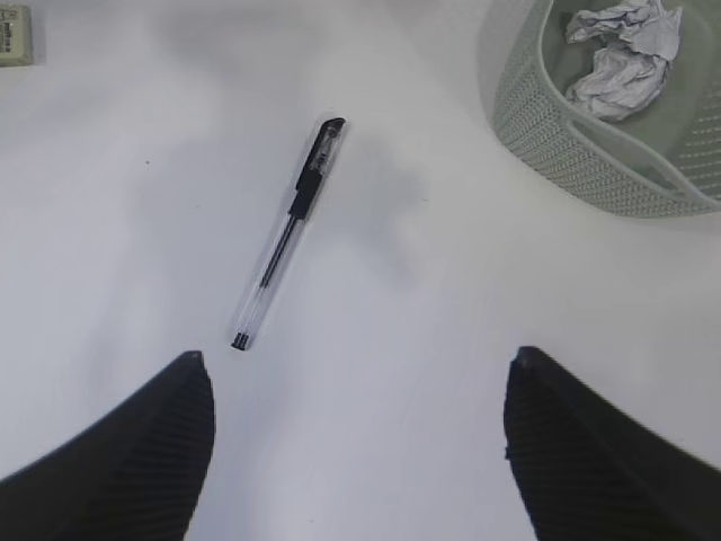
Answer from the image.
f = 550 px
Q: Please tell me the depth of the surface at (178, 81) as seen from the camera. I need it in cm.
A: 33.2
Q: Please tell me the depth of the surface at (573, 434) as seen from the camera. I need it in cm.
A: 8.8
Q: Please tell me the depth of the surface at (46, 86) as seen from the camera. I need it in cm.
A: 31.9
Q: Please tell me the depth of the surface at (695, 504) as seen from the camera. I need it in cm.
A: 6.5
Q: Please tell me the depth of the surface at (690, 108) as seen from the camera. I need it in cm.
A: 38.6
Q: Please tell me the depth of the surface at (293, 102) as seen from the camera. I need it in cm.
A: 34.2
